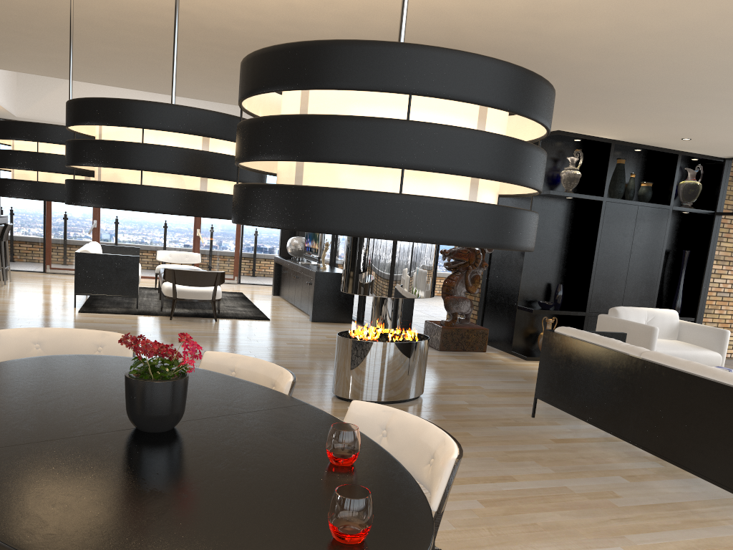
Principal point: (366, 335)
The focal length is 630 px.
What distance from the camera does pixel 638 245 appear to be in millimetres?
7992

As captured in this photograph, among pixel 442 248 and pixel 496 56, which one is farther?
pixel 442 248

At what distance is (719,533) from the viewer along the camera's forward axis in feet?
11.1

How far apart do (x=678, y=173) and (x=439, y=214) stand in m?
8.28

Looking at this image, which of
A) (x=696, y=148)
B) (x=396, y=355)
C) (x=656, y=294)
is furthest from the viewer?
(x=656, y=294)

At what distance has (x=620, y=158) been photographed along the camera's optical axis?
7831 mm

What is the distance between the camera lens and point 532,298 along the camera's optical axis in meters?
8.04

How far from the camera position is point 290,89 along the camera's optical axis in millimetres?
895

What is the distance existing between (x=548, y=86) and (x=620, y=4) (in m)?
3.02

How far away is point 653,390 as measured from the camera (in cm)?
404

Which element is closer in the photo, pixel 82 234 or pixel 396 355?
pixel 396 355

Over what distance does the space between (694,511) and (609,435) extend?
4.42ft

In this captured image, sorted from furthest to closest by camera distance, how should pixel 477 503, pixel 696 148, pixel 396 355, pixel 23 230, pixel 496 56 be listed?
pixel 23 230 > pixel 696 148 > pixel 396 355 > pixel 496 56 > pixel 477 503

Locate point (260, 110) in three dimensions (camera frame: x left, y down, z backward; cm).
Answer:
(20, -42, -119)

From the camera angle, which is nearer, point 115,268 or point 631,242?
point 631,242

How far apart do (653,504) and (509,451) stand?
989 millimetres

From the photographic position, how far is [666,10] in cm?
343

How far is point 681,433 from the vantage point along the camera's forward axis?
3825 millimetres

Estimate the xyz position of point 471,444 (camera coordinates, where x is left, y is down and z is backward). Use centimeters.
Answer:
(-74, 76, -444)

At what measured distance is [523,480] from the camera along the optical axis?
3859 mm

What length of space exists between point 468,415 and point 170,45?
3.87 meters

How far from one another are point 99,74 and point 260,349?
10.9 ft

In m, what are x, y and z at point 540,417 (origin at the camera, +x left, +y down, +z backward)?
(-1.46, 0.69, -5.29)
